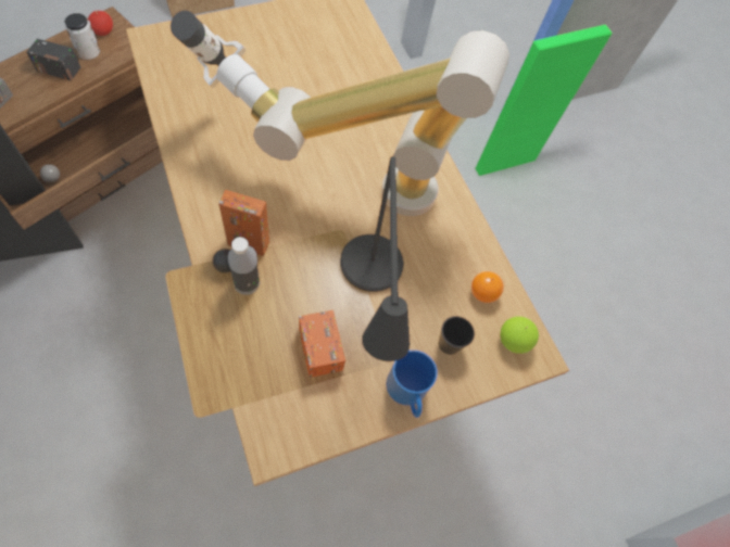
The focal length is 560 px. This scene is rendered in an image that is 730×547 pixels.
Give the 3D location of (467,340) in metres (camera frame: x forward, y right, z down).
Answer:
(1.210, 0.217, 0.142)

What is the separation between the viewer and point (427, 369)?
1.168 m

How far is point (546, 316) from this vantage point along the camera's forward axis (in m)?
2.103

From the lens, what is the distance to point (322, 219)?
1363 millimetres

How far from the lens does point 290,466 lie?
110.0 cm

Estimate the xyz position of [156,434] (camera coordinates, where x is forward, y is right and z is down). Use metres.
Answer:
(1.759, -0.665, 0.516)

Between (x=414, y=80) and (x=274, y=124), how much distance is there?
0.961ft

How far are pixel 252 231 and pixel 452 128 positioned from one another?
1.539 ft

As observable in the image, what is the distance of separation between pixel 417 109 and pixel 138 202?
4.701 feet

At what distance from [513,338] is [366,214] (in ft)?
1.485

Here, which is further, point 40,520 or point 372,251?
point 40,520

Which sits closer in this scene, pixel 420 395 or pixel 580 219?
pixel 420 395

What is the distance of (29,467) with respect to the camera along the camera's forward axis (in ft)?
5.486

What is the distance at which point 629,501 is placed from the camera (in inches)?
72.36

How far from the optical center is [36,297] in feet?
6.284

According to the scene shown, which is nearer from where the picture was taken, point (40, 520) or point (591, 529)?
point (40, 520)

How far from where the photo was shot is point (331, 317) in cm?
117.7

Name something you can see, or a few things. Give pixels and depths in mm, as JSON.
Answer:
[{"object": "bottle", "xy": [243, 267], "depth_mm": 1139}, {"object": "box", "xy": [244, 220], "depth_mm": 1177}]
